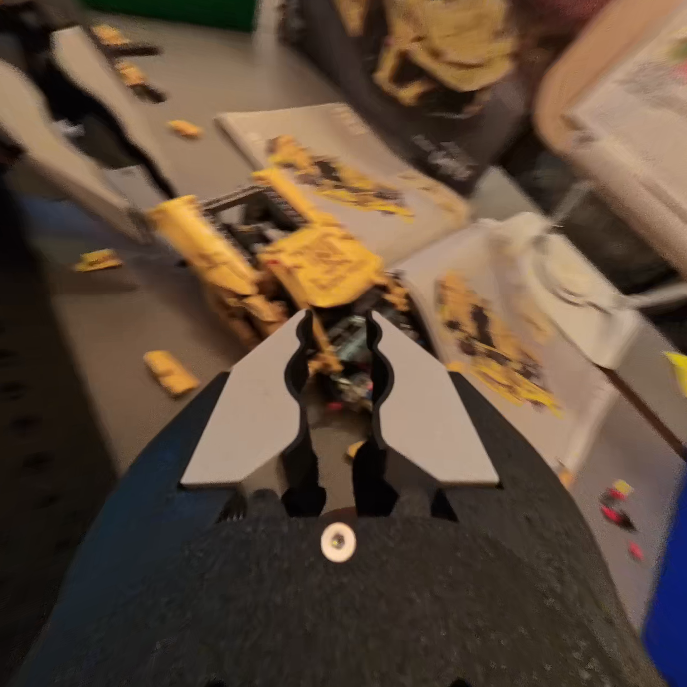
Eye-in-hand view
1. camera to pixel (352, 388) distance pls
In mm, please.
193 mm
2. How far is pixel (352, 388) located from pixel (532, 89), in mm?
370 mm
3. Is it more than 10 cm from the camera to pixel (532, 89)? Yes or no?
yes
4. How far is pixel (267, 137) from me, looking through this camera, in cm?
32.9 cm
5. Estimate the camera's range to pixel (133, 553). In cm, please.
5.2 cm
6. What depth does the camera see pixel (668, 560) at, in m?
0.249 m
